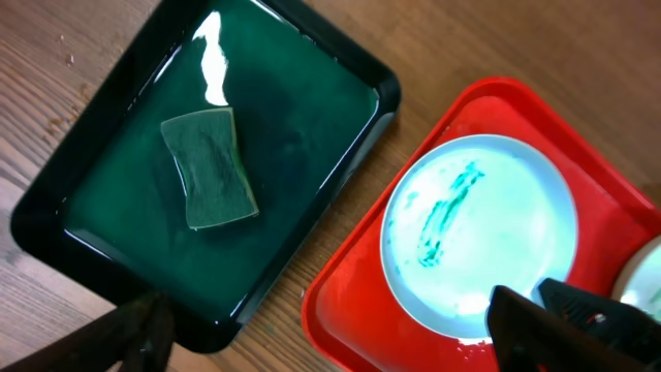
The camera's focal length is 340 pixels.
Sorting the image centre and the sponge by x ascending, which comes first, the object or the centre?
the object
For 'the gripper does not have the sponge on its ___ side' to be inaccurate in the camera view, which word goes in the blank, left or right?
left
